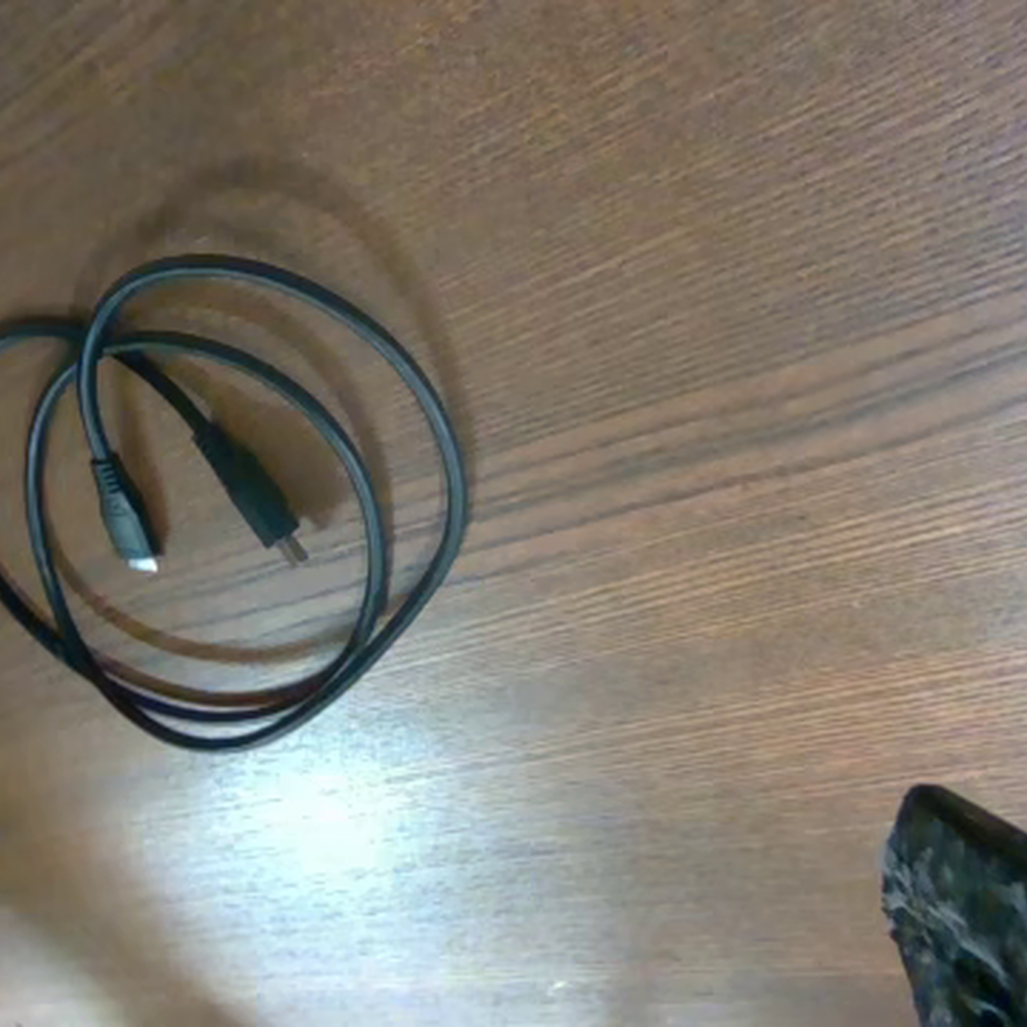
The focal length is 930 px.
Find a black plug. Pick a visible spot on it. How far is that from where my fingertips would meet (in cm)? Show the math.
Where the fingertips would meet: at (429, 849), depth: about 9.5 cm
Black plug: at (258, 497), depth: about 28.6 cm
Ahead = object depth - fingertip depth = 28.6 - 9.5 = 19.1 cm
Right of the fingertips: about -5.3 cm
Down from the fingertips: about -3.9 cm
Total distance = sqrt(ahead^2 + right^2 + down^2) = sqrt(19.1^2 + (-5.3)^2 + (-3.9)^2) = 20.2 cm
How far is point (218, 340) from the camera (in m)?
0.28
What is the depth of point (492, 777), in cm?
31.9
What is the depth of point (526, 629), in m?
0.29
